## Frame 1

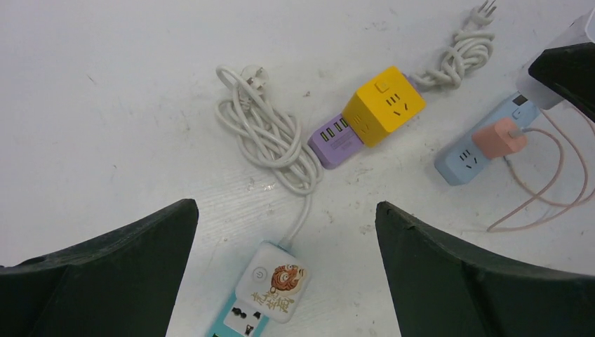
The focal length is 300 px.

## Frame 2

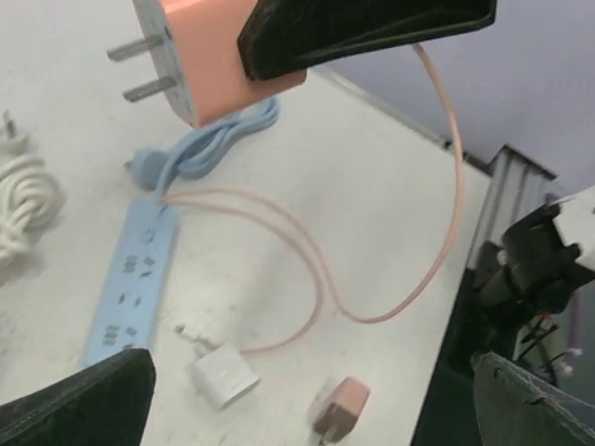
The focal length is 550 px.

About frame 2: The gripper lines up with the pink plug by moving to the left.
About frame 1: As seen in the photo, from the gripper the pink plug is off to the right.
